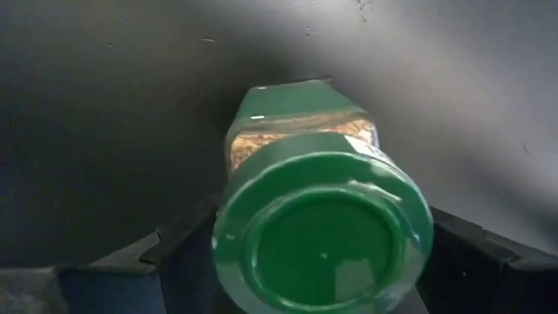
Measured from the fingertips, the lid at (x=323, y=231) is 46 millimeters away.
